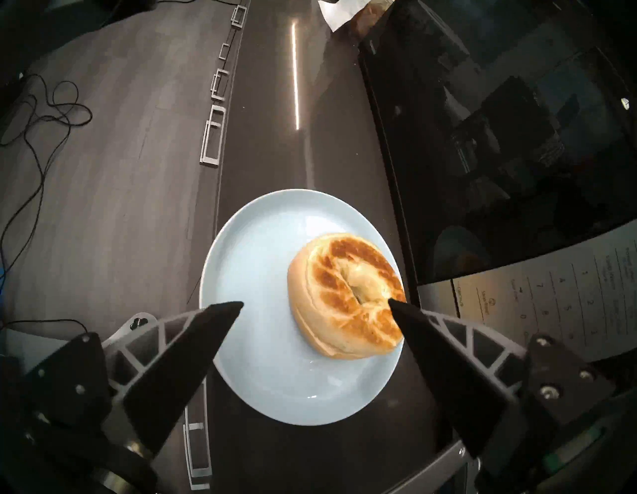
estimated depth of the point at [137, 88]:
106.8 cm
the pale blue plate at [262, 276]-the point at [392, 239] closer to camera:
The pale blue plate at [262, 276]
depth at the point at [397, 9]:
30.9 cm
the point at [270, 364] observed depth:
16.6 cm
viewer distance to the point at [360, 96]:
35.3 cm
